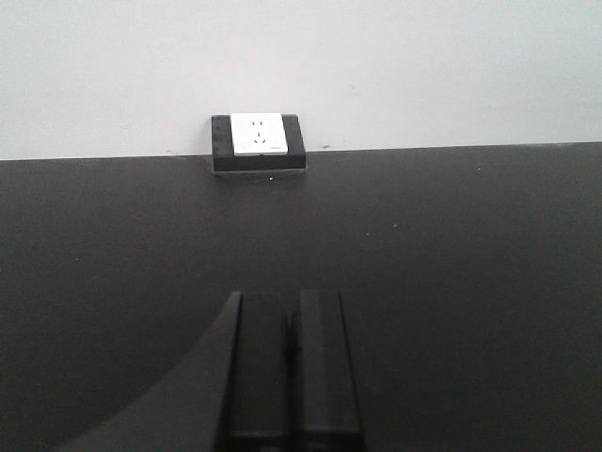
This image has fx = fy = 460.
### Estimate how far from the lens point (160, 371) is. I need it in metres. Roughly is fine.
Approximately 0.35 metres.

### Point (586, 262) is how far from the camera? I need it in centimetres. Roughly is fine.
Approximately 51 centimetres.

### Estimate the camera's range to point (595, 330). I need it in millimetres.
Approximately 404 millimetres.

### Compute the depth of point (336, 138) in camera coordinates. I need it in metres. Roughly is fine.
Approximately 0.85 metres.

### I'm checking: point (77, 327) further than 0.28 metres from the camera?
Yes.

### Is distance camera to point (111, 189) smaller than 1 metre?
Yes.

